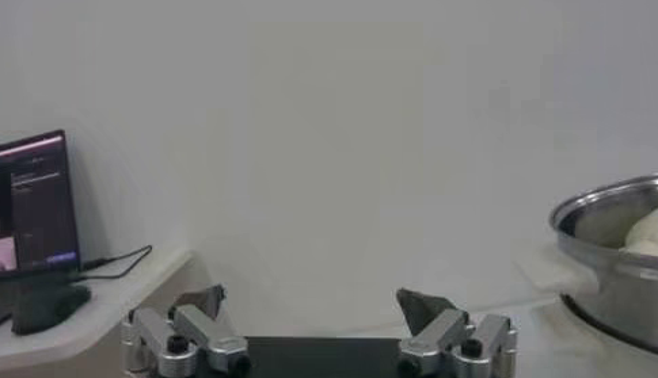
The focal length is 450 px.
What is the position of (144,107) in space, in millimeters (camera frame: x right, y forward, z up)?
(-324, 759, 143)

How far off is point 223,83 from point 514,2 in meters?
0.475

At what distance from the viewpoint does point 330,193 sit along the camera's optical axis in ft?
2.466

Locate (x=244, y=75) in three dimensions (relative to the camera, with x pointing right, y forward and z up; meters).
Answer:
(-0.142, 0.738, 0.191)

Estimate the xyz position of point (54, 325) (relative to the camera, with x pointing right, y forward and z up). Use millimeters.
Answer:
(-322, 499, -161)

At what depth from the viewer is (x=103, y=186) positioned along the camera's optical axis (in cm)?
78.2

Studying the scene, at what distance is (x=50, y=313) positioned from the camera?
50.2 centimetres

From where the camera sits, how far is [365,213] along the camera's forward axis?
0.752 metres

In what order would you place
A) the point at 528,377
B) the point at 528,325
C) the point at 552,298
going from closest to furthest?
the point at 528,377 < the point at 528,325 < the point at 552,298

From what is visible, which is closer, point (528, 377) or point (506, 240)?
point (528, 377)

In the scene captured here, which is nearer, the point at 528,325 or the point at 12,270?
the point at 528,325

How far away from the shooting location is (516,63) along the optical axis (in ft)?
2.314

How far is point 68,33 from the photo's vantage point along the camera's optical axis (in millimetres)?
752

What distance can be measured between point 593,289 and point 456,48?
449 millimetres

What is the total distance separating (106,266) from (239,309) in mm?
243

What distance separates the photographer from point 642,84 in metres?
0.696

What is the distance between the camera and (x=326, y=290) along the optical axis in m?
0.773

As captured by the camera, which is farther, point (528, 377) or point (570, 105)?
point (570, 105)

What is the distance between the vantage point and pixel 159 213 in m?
0.780

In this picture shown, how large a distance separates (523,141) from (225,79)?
0.490 metres

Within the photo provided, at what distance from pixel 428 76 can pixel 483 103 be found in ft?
0.315

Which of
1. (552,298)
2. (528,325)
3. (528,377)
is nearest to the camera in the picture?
(528,377)

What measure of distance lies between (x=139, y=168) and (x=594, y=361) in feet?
2.308
